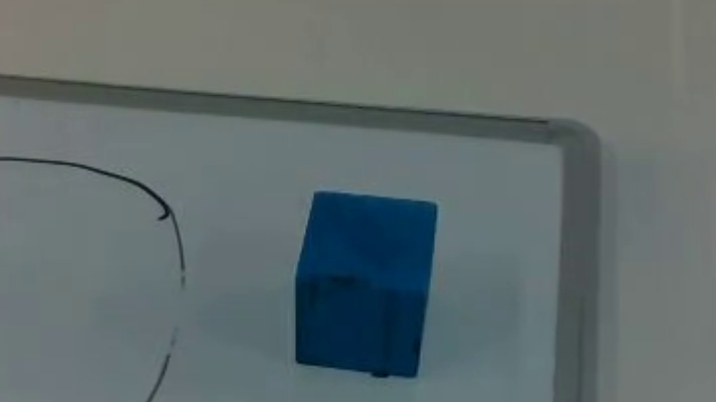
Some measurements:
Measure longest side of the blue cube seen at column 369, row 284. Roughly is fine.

About 0.07 m.

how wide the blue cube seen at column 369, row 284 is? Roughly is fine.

roughly 0.05 m

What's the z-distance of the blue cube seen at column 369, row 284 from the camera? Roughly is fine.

0.45 m or so.

